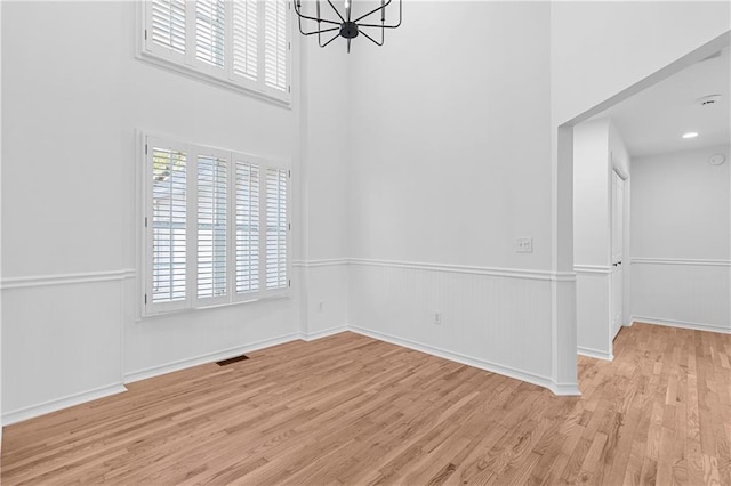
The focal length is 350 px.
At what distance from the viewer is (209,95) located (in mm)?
3521

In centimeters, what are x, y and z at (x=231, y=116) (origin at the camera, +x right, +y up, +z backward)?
(-140, 132, -369)

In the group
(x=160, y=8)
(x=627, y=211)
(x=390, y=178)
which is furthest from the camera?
(x=627, y=211)

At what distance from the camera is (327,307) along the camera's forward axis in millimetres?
4527

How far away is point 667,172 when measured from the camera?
5.27 metres

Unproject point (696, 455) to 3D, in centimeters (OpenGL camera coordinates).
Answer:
(189, -122, -202)

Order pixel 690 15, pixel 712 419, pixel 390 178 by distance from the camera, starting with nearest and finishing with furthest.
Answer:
1. pixel 690 15
2. pixel 712 419
3. pixel 390 178

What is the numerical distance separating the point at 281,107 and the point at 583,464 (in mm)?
4175

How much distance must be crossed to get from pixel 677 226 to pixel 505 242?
151 inches

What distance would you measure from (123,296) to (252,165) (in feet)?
5.68

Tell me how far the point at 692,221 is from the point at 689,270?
2.33ft

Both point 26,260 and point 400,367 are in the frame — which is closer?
point 26,260

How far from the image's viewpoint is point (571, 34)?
2.69 m

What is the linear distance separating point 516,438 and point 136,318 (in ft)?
10.2

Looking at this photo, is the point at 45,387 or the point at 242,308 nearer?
the point at 45,387

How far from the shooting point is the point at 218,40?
3551mm

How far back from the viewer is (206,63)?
11.3 ft

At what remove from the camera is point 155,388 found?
2918mm

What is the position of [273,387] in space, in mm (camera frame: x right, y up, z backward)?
(-766, -1204, -2947)

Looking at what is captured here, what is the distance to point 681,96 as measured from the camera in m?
3.29

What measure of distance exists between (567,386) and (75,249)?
3.97 m

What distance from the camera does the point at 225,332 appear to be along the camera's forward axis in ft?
12.1

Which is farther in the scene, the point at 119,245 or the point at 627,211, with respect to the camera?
the point at 627,211
